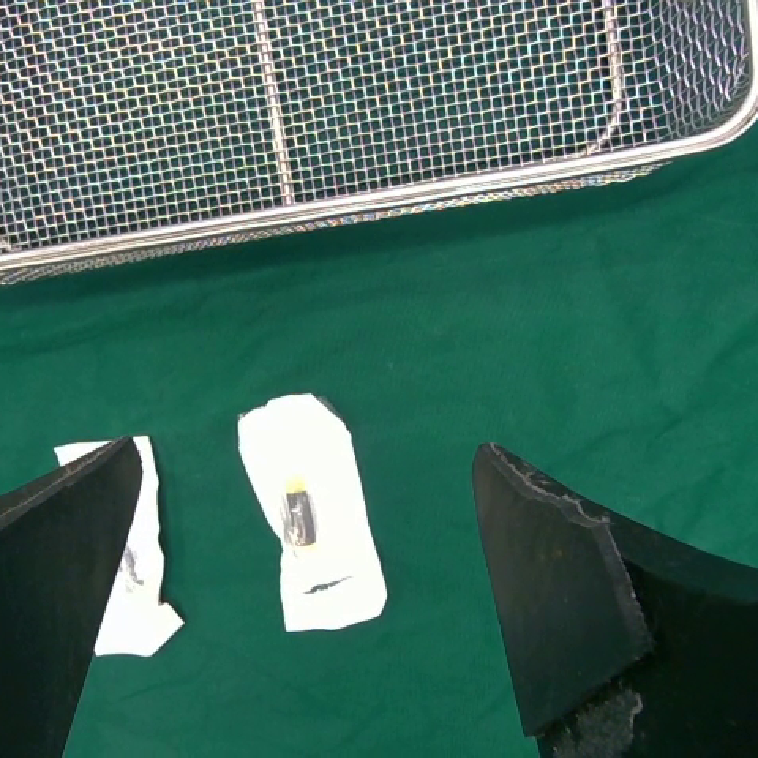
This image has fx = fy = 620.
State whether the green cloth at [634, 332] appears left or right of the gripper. The green cloth at [634, 332]? right.
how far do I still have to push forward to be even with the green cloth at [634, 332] 4.8 in or so.
